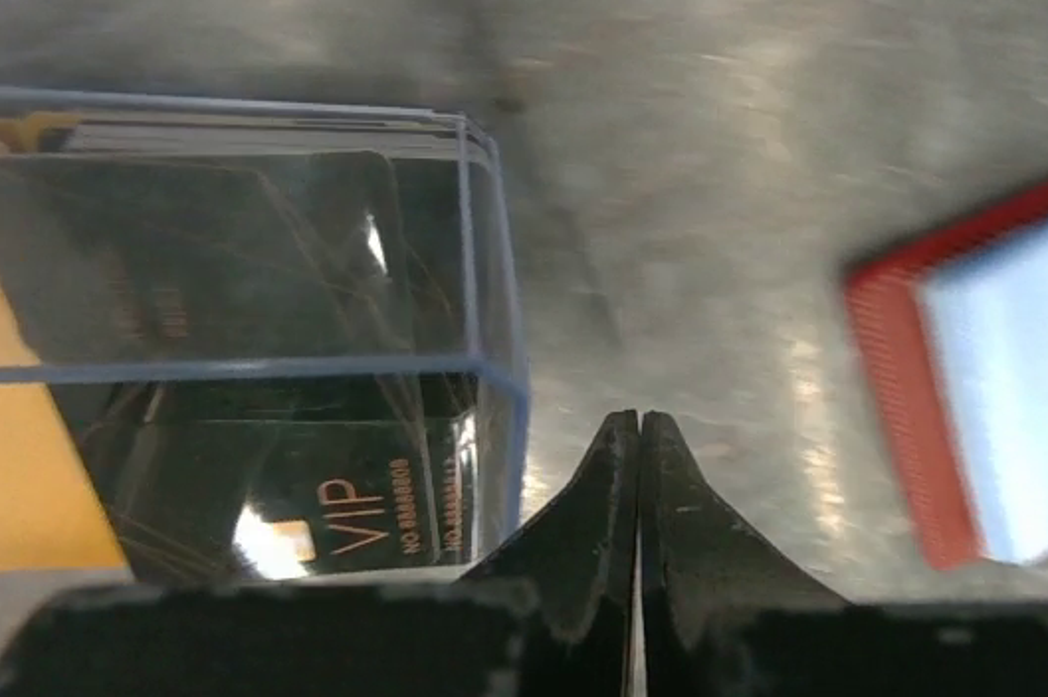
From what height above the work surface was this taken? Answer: 0.126 meters
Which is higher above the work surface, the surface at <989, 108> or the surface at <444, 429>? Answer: the surface at <444, 429>
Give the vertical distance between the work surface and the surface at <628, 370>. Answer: 0.000 meters
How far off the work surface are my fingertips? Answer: 0.020 meters
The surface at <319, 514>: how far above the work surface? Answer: 0.023 meters
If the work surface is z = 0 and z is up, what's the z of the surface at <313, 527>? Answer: 0.023 meters
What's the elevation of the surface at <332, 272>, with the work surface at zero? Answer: 0.017 meters
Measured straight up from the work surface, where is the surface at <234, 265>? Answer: 0.018 meters
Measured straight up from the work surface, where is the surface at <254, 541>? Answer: 0.024 meters
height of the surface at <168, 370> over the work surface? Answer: 0.023 meters
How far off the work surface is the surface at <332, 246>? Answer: 0.015 meters
